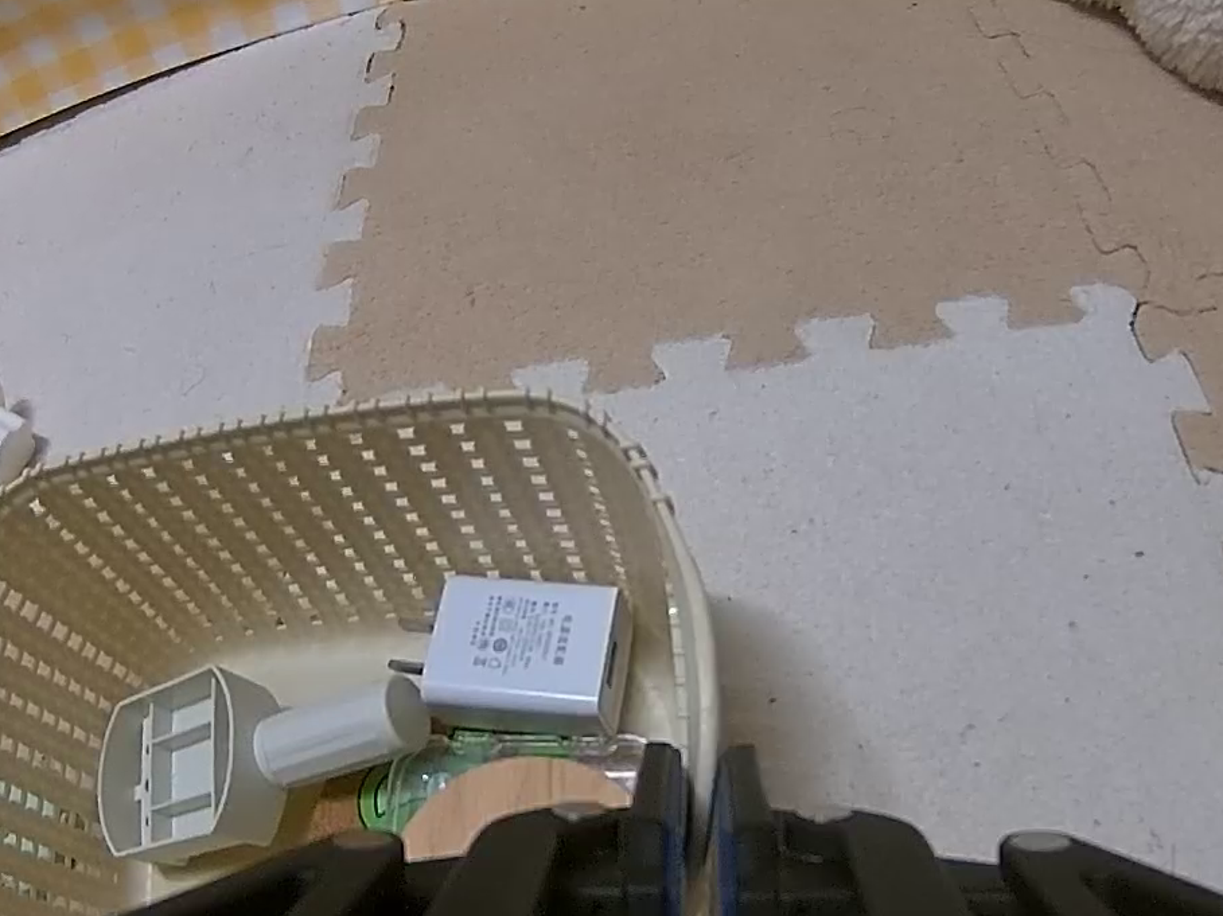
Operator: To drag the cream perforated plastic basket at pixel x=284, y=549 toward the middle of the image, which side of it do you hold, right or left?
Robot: right
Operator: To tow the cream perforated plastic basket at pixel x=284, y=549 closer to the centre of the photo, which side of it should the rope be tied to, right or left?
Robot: right
